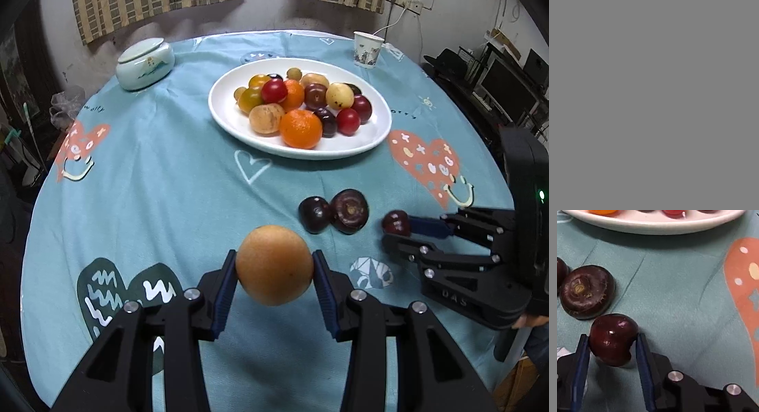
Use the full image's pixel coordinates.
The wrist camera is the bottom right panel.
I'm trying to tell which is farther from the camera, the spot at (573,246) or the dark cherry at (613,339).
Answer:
the spot at (573,246)
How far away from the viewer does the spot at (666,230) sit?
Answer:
0.141 meters
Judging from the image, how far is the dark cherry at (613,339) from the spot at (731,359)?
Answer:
0.090 meters
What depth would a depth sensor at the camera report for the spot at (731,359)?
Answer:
0.139 meters
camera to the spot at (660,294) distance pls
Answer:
0.153 meters
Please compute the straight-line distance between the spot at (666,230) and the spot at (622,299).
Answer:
0.063 meters
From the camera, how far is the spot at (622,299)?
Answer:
0.149 meters
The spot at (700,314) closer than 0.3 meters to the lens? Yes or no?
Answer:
yes
